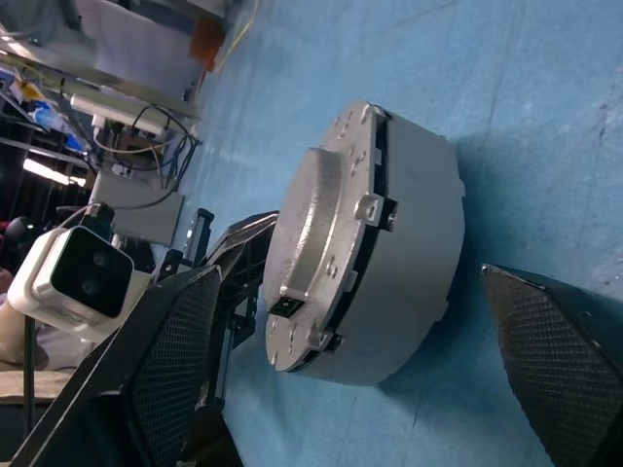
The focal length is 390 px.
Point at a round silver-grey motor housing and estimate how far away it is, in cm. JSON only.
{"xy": [366, 242], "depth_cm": 9.7}
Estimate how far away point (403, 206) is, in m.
0.099
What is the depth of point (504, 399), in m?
0.097
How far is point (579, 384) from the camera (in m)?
0.066
